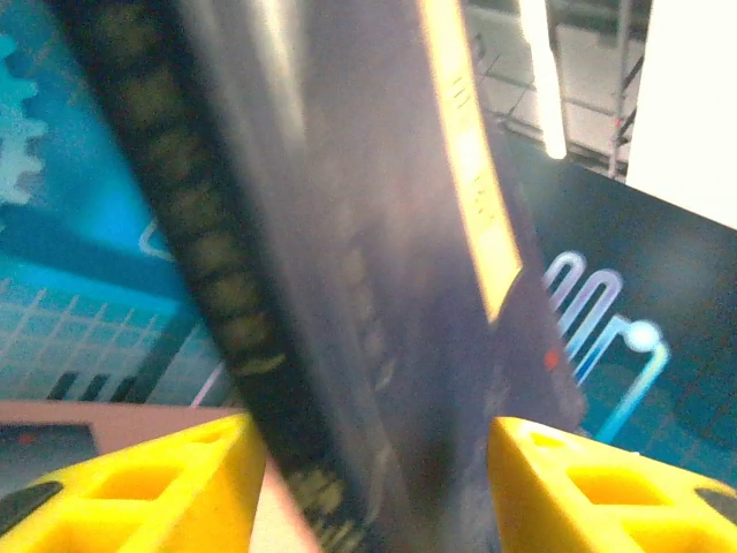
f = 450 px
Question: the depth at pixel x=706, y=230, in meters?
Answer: 0.587 m

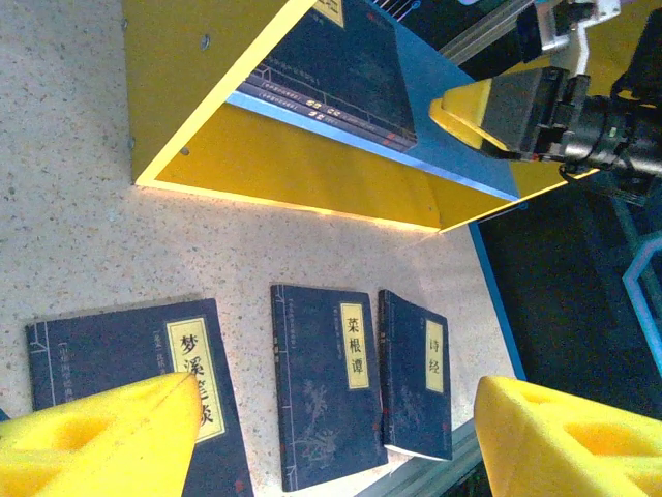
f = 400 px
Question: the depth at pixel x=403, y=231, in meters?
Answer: 0.612 m

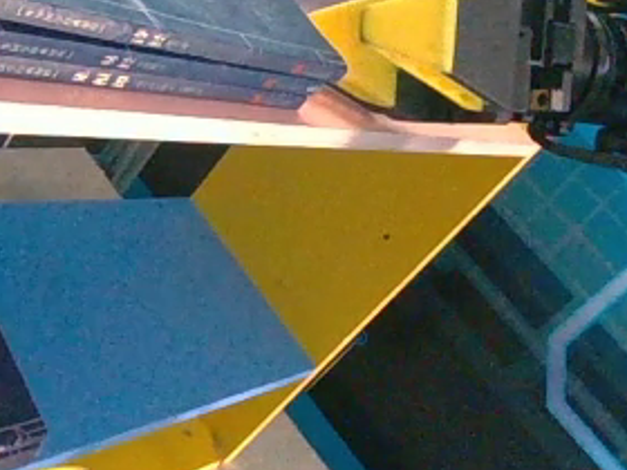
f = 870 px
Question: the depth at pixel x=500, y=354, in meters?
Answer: 0.873 m

